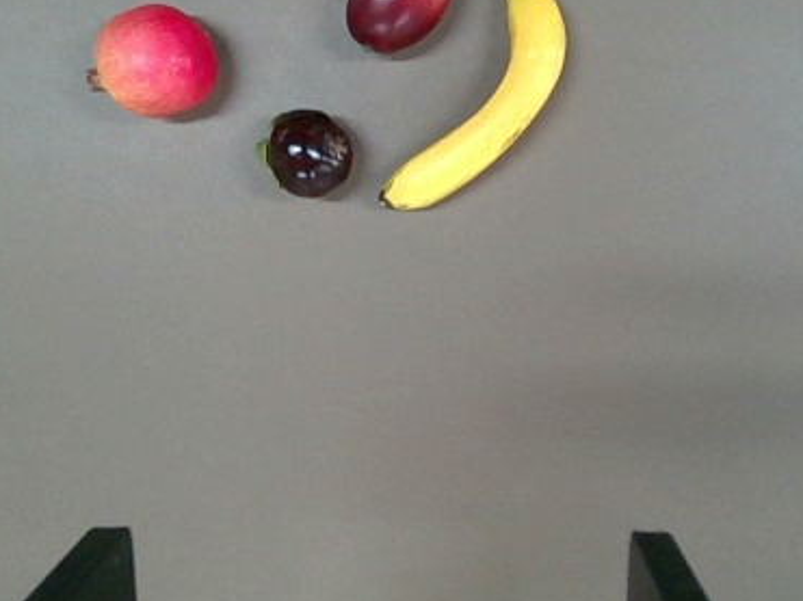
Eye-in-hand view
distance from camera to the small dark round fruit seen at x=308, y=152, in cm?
about 56.6cm
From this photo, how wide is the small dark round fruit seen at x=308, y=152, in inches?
about 2.1in
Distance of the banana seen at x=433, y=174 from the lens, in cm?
about 57.8cm
